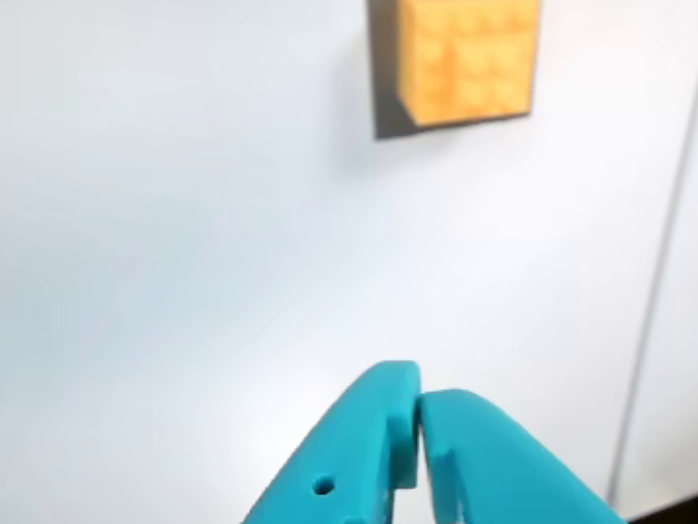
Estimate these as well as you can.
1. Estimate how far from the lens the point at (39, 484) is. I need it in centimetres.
24.0 centimetres.
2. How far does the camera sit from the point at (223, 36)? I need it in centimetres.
16.3 centimetres.
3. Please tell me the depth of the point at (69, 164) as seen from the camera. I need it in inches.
6.9 inches.
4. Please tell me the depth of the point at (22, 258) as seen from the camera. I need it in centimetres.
19.0 centimetres.
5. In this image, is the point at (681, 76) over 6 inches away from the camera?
Yep.
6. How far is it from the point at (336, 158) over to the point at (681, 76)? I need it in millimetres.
110 millimetres.
